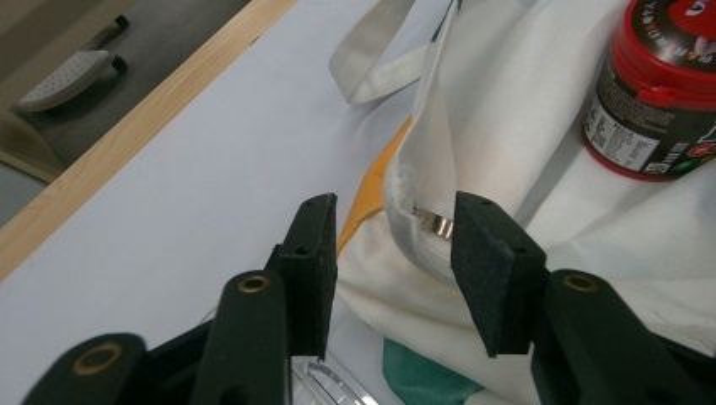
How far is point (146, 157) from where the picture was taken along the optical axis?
315 mm

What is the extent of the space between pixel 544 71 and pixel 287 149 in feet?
0.566

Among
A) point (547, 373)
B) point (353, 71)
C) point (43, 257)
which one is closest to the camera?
point (547, 373)

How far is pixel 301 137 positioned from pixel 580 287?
23.0 centimetres

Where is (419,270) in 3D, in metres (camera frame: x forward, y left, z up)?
(0.141, -0.023, -0.026)

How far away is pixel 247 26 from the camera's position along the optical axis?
1.314ft

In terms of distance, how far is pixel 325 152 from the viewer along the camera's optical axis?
0.851ft

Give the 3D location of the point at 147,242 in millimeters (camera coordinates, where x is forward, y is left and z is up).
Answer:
(270, 156, -29)

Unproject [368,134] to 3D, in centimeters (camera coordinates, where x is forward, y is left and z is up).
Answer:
(25.6, -0.7, 4.8)

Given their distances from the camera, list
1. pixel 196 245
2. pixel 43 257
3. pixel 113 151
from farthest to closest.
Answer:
1. pixel 113 151
2. pixel 43 257
3. pixel 196 245

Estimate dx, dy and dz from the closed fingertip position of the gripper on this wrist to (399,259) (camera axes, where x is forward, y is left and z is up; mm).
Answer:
(34, -7, -15)

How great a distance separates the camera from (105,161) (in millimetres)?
360

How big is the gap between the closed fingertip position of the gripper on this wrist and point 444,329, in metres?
0.056

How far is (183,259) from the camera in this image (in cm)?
25.2

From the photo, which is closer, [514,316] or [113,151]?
[514,316]

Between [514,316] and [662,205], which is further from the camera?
[662,205]

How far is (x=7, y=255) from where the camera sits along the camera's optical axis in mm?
336

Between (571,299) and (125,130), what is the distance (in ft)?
1.396

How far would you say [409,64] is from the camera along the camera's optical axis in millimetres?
274

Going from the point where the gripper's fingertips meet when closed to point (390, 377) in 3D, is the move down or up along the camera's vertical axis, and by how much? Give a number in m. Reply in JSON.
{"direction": "down", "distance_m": 0.075}

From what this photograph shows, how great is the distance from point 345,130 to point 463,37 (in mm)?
98

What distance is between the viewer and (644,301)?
14.9 cm

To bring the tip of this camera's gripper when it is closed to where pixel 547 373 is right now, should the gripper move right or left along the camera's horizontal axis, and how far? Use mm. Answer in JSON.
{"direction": "right", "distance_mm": 25}

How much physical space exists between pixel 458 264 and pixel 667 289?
0.114m

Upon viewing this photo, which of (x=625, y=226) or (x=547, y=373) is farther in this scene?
(x=625, y=226)

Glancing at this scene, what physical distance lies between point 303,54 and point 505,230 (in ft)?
0.929

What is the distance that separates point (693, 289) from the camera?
14.6 centimetres
